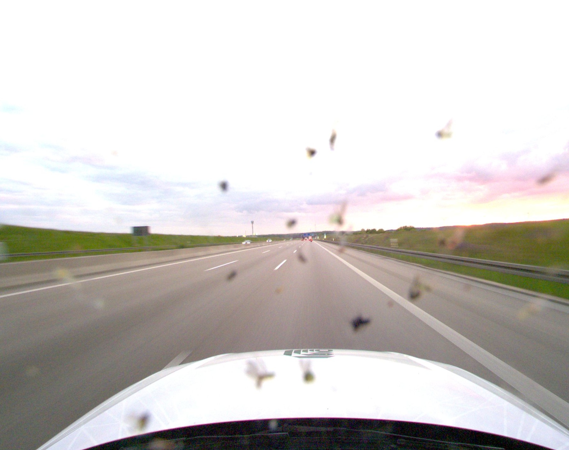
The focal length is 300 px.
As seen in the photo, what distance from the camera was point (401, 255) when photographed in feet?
64.7

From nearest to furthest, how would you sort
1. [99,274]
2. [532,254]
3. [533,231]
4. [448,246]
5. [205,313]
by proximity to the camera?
1. [205,313]
2. [532,254]
3. [533,231]
4. [99,274]
5. [448,246]

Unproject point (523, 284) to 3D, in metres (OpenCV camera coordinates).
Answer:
(6.65, 1.63, 7.88)

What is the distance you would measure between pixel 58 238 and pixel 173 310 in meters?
47.0

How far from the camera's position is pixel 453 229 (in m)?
19.7

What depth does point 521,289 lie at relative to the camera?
7.39 metres

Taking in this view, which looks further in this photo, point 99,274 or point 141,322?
point 99,274

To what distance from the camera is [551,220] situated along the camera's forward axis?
1377cm

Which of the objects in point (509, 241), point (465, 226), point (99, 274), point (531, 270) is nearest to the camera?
point (531, 270)

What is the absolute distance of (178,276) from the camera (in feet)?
42.4

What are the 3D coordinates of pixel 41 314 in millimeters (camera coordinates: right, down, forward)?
(-5191, 1904, 6783)

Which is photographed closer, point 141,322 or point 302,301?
point 141,322

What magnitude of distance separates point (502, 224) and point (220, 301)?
14.8 m

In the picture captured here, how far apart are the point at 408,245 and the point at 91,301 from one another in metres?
23.2

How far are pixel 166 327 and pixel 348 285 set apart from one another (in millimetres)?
5808

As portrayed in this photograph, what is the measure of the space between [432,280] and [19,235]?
47.5 metres

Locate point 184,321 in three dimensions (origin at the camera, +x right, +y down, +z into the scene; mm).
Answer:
(-1869, 1783, 5736)

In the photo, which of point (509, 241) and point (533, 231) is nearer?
point (533, 231)

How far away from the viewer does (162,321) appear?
18.8 feet

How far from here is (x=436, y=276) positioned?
10.8m

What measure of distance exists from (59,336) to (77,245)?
47295mm

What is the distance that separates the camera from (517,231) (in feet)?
44.0

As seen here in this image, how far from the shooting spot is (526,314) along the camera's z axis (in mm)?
5304
